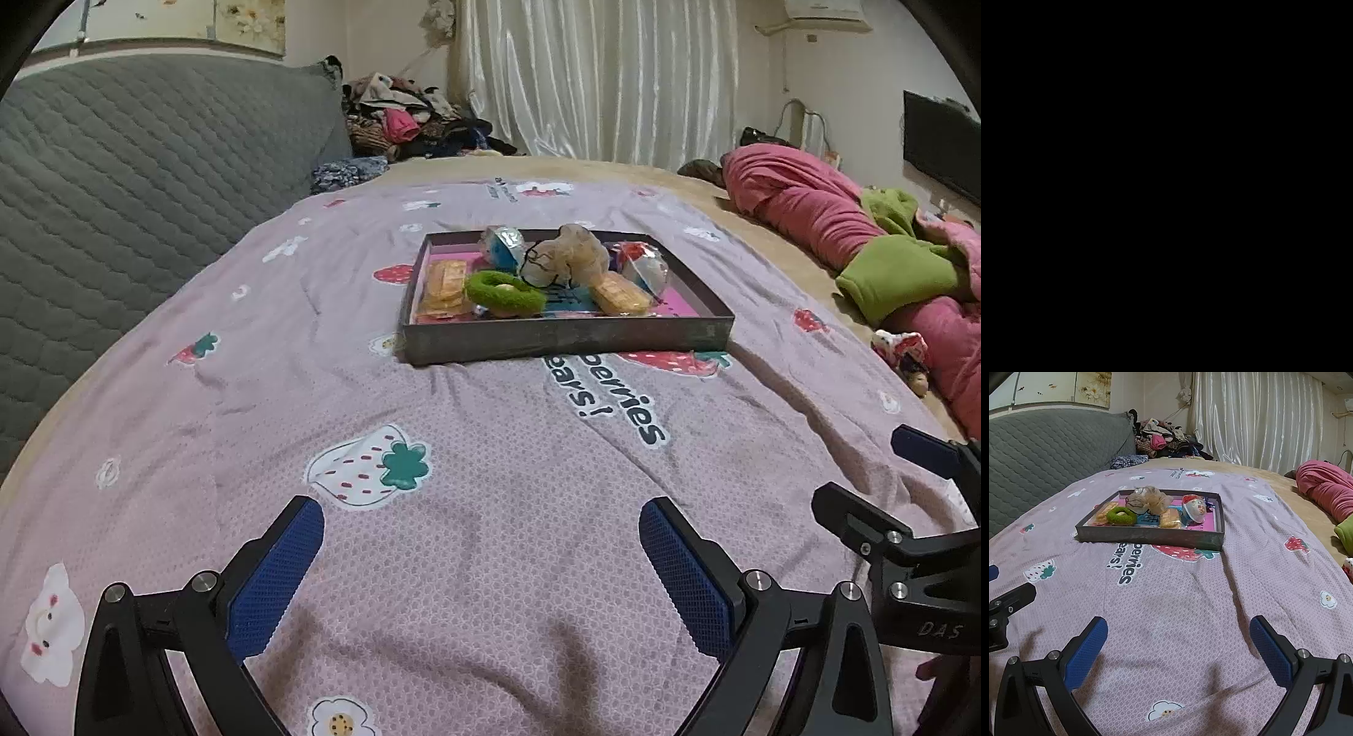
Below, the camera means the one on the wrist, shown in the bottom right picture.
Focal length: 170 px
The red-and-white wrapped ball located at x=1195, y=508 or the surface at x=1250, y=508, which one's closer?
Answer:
The red-and-white wrapped ball located at x=1195, y=508 is the nearer one.
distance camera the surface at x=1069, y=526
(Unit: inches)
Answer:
The surface at x=1069, y=526 sits about 15.2 in away.
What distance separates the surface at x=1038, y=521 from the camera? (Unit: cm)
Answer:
Roughly 42.1 cm from the viewpoint.
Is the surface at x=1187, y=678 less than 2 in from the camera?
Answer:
no
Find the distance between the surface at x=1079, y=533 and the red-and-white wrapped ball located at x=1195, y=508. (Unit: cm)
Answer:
It comes to 25.3 cm.
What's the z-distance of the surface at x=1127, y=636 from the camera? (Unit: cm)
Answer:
Around 15.4 cm.
